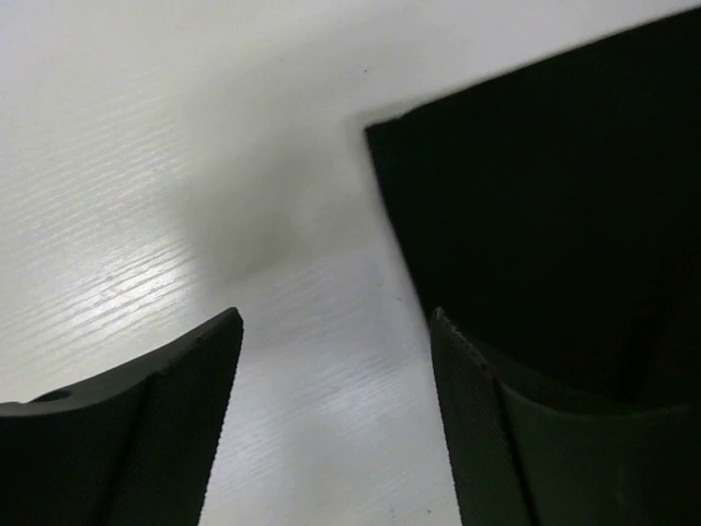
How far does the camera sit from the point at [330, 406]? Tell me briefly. About 21.7 cm.
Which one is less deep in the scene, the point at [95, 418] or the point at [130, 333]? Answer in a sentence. That's the point at [95, 418].
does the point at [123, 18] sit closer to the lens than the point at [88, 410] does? no
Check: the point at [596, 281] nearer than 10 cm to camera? no
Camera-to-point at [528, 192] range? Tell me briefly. About 22.2 cm.
